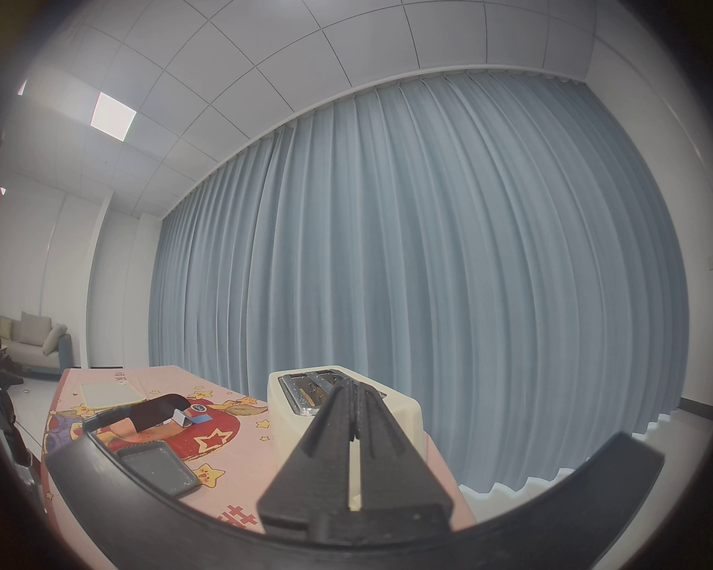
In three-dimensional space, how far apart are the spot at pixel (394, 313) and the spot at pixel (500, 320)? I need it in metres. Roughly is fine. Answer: 0.50m
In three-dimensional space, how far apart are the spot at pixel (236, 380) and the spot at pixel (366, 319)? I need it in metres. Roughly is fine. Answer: 1.09m
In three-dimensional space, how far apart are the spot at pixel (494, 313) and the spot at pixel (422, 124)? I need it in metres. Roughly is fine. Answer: 1.25m
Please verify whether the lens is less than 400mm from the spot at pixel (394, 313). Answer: no
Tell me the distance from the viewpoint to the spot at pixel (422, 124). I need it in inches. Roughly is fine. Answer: 40in
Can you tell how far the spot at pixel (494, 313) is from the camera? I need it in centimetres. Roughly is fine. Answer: 76cm
